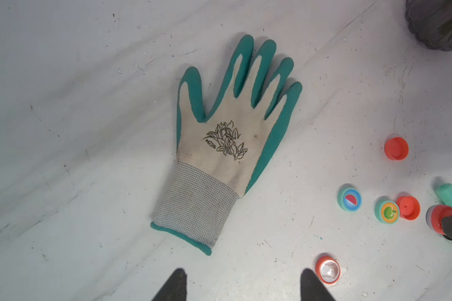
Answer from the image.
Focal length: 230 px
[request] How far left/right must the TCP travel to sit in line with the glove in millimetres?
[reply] left 20 millimeters
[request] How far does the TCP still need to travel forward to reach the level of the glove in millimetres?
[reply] 166 millimeters
